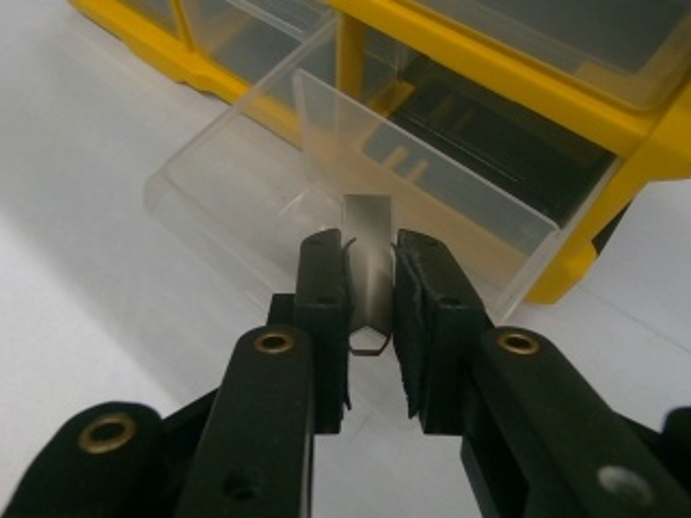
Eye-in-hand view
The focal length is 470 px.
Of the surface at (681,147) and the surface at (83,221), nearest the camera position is the surface at (681,147).
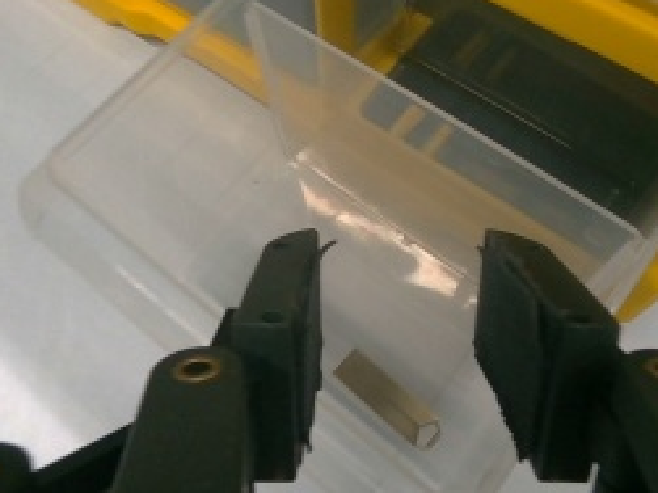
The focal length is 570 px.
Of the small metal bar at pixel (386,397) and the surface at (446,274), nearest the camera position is the small metal bar at pixel (386,397).
